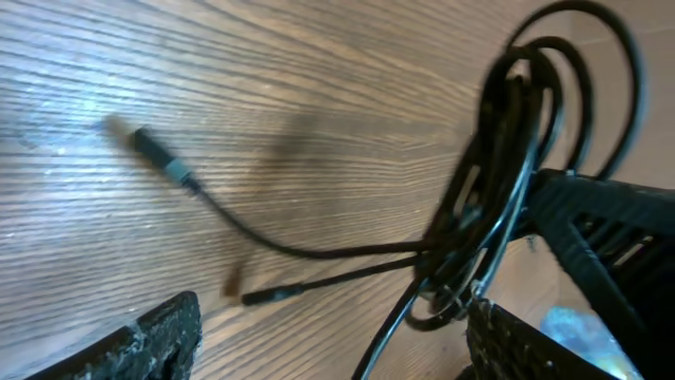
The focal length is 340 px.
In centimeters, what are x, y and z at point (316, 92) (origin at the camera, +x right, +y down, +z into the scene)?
(-1.5, -6.9, 24.2)

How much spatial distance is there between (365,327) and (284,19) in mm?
249

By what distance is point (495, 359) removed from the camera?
8.0 cm

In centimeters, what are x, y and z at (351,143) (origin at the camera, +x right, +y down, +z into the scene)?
(1.0, -3.7, 27.0)

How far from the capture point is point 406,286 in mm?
339

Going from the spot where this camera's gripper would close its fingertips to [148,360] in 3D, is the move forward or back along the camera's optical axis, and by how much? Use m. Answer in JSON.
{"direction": "back", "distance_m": 0.025}

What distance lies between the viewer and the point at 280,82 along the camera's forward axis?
0.220 m

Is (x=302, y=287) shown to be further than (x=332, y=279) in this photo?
No

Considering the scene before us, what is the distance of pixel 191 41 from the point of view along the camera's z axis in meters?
0.179

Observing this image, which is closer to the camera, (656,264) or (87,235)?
(656,264)

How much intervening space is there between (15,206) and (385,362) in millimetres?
298

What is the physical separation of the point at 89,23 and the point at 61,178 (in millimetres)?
68

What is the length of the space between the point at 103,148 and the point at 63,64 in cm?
3.7

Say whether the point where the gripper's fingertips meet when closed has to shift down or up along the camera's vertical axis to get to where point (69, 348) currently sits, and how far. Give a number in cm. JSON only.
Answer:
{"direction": "down", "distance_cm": 3.6}

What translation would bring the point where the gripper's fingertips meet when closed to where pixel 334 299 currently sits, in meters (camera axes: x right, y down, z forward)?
(-0.002, 0.051, 0.172)

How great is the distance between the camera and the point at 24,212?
13.7cm

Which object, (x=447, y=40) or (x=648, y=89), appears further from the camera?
(x=648, y=89)

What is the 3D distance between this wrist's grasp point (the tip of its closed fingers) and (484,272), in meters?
0.061

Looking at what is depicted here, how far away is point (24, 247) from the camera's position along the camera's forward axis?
138 mm

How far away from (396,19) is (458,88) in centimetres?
12.9

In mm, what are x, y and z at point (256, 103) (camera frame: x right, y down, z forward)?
(-50, -53, 209)

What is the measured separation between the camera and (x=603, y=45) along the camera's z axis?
0.713 meters

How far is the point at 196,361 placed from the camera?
0.629ft

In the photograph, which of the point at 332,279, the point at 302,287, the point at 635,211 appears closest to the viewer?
the point at 635,211

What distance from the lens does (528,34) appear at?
1.821ft

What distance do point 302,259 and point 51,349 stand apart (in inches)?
5.45

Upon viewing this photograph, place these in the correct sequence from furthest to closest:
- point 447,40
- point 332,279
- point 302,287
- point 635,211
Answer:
point 447,40 > point 332,279 > point 302,287 > point 635,211
